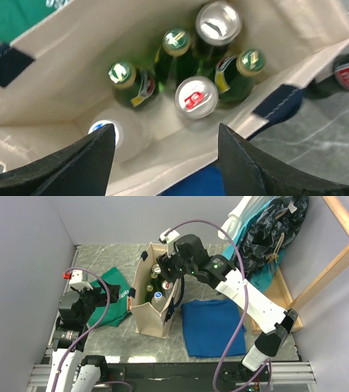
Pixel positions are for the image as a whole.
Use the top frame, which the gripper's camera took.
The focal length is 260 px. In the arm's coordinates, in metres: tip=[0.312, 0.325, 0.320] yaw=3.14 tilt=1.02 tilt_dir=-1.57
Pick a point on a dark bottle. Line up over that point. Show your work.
Dark bottle: at (348, 76)
Where the gripper would land: (173, 133)
Error right in the picture ≈ 0.226 m
Error up in the picture ≈ 0.071 m
Picture right, in the arm's axes = (cos(yaw), sin(yaw)) = (cos(3.14), sin(3.14)) = (-1.000, 0.002)
Picture up, in the arm's axes = (-sin(yaw), cos(yaw)) = (-0.002, -1.000)
Move = error right × picture right + error up × picture up = 0.226 × (-1.000, 0.002) + 0.071 × (-0.002, -1.000) = (-0.226, -0.071) m
Goal = tip + move = (0.312, 0.325) + (-0.226, -0.071) = (0.086, 0.254) m
Distance to move = √((-0.226)² + (-0.071)²) = 0.237 m
Already lined up (within 0.02 m)? 0.237 ≥ 0.02, so no
